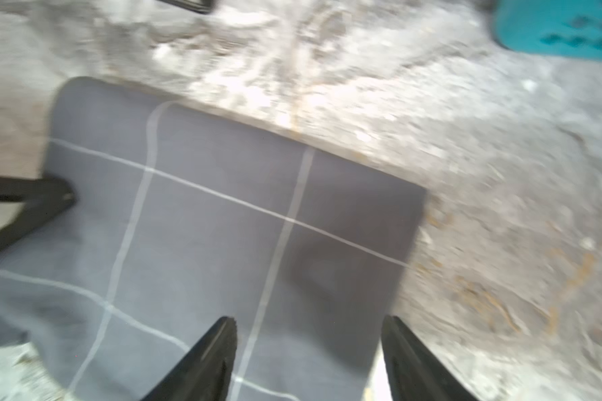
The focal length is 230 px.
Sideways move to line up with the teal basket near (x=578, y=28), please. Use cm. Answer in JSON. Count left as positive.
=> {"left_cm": -12.2}
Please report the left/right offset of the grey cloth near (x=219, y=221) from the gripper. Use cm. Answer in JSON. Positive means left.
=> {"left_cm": 6.0}
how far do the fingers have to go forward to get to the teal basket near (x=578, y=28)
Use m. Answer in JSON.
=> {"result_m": 0.066}
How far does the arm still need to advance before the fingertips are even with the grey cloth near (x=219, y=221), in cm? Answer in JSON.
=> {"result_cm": 5.7}
